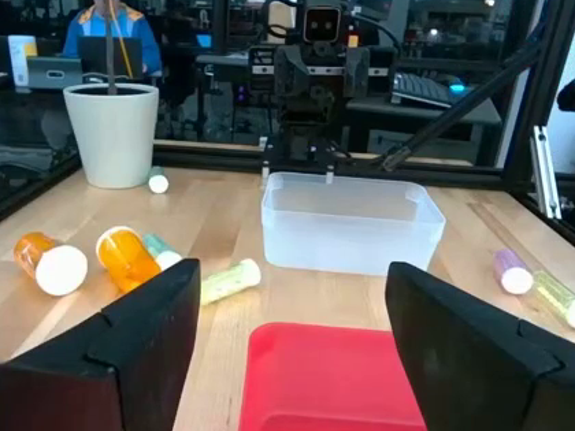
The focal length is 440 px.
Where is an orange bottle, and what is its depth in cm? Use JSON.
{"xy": [122, 255], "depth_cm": 41.7}
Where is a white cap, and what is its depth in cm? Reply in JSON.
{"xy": [62, 268], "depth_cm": 40.0}
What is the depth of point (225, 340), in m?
0.362
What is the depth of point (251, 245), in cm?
52.1
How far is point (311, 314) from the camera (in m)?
0.401
